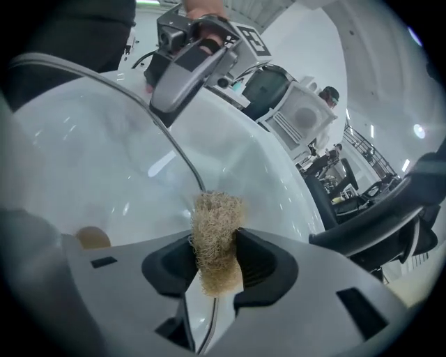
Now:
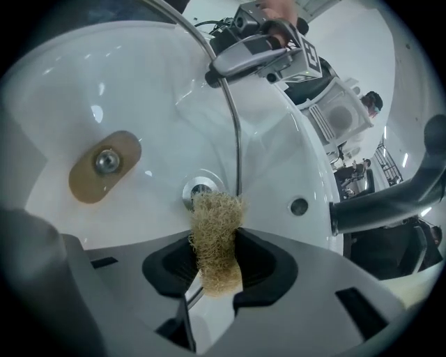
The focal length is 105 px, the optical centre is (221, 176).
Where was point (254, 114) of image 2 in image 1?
[219, 148]
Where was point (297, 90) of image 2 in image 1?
[259, 101]
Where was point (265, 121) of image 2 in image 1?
[232, 154]
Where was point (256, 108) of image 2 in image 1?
[220, 142]
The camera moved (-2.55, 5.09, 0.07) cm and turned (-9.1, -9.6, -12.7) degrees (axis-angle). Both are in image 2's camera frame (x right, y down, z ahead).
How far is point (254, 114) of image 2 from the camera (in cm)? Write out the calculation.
Same point in image 1: (219, 148)
Lens distortion: too large to triangulate
Estimated depth ≈ 22.5 cm
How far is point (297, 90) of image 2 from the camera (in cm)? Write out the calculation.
Same point in image 1: (259, 101)
Lens distortion: too large to triangulate
Estimated depth ≈ 77.5 cm
